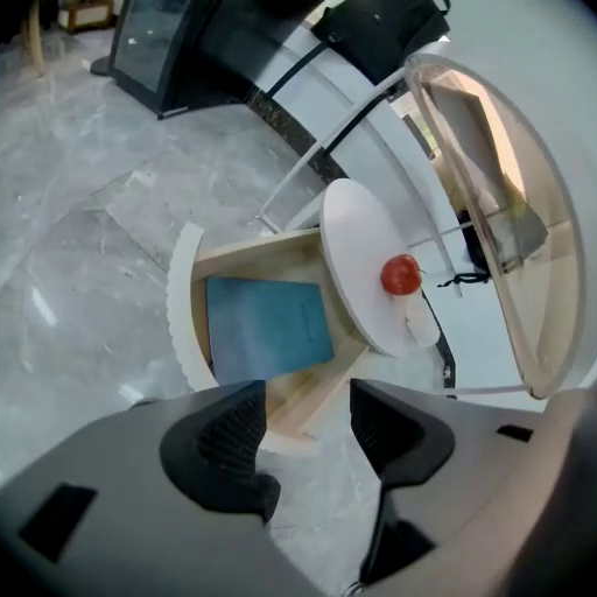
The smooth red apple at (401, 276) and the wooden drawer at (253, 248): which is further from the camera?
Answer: The smooth red apple
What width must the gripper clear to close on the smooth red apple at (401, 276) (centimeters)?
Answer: About 7.5 centimeters
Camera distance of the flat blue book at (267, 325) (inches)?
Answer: About 11.1 inches
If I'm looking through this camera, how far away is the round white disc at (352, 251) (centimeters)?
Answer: About 30.0 centimeters
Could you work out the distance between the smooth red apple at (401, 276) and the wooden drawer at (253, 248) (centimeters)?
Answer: About 26.1 centimeters
